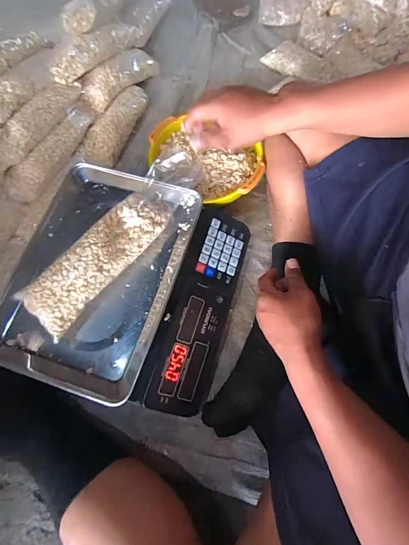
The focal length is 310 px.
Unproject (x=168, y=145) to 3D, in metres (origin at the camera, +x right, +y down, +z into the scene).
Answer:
(-0.066, -0.252, 0.589)

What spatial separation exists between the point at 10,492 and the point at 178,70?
891mm

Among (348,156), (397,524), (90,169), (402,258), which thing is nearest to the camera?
(397,524)

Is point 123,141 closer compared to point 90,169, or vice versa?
point 90,169

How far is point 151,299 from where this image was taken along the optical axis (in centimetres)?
47.4

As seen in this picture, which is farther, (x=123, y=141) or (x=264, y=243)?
(x=123, y=141)

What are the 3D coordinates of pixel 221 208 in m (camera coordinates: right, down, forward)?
(0.036, -0.127, 0.584)

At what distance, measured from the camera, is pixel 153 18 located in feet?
2.612

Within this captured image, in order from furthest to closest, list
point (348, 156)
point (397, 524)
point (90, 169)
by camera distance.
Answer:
1. point (90, 169)
2. point (348, 156)
3. point (397, 524)

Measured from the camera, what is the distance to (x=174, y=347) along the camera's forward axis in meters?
0.477

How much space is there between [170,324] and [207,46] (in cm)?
73.9

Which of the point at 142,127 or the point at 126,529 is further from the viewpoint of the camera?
the point at 142,127

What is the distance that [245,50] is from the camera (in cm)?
73.1

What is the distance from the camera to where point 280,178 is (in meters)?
0.517

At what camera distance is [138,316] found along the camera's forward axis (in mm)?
469

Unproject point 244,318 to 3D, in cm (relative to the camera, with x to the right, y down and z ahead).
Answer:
(7.4, 7.6, 55.1)

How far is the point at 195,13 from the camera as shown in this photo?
822mm

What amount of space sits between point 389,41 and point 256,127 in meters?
0.541

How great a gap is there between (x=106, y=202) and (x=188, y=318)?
0.778 ft

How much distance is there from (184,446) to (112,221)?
35.4cm

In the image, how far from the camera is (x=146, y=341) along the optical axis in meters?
0.462

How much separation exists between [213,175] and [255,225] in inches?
5.02

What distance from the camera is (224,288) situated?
52.2 cm
